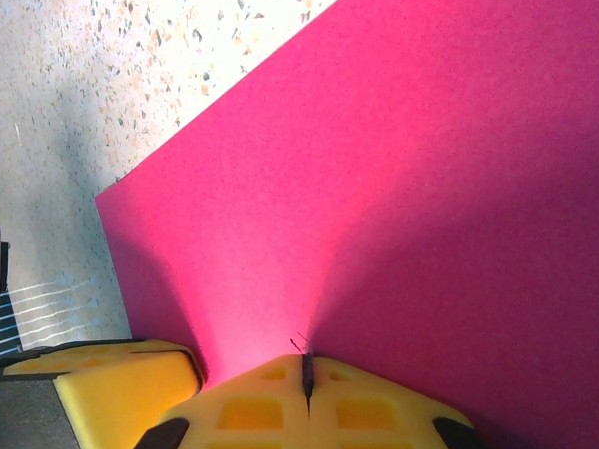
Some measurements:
Input: Measure point column 366, row 407 to point column 317, row 141, straight line. Give it in millimetres. No need to be exact. Tell me briefly.
Output: Around 51 millimeters, point to point.
Input: Say the depth of point column 407, row 339. Give it in millimetres. No need to be exact. Answer in a sentence.
Output: That's 71 millimeters.
Input: How far does point column 492, row 353 lie from the point of view of this shot? Give it in millimetres. No need to be exact. Answer in a sentence.
Output: Point column 492, row 353 sits about 60 millimeters away.
